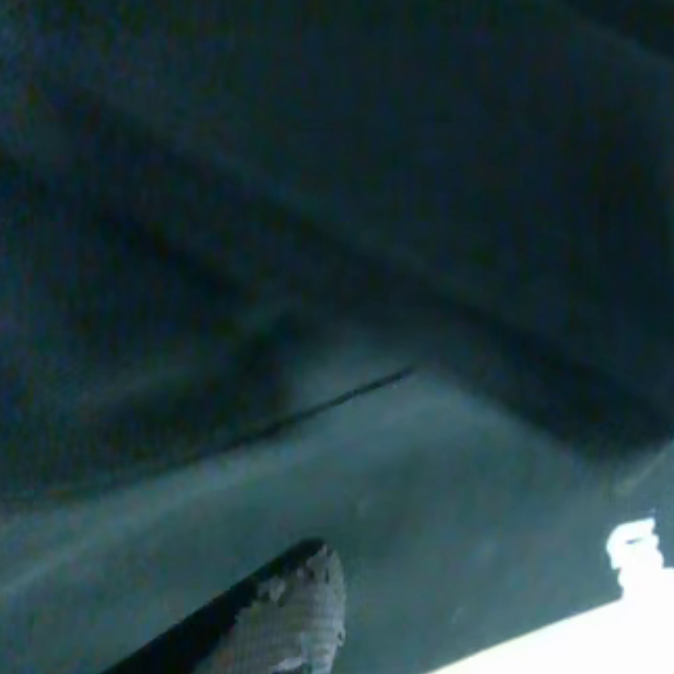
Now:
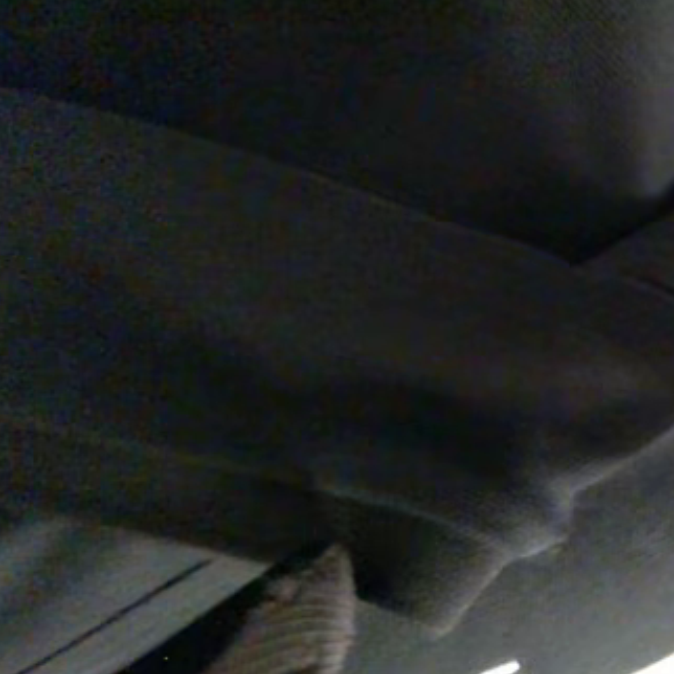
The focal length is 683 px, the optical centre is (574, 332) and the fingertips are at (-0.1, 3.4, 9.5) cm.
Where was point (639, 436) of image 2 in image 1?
out of view
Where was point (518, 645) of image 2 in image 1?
[660, 507]
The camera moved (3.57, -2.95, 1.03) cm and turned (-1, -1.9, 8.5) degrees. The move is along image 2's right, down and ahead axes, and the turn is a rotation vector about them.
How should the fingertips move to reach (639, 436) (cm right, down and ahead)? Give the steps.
Match in image 1: out of view, so can't triangulate
Depth by eye ≈ 11.7 cm
Right of the camera = (x - centre x) × depth / focal length = (639 - 574) × 11.7 / 683 = 1.1 cm
Down from the camera = (y - centre y) × depth / focal length = (436 - 332) × 11.7 / 683 = 1.8 cm
From the fingertips = (right, down, depth) - fingertips = (1.1, 1.8, 11.7) - (-0.1, 3.4, 9.5) = (1.2, -1.6, 2.2) cm
Between the fingers? no
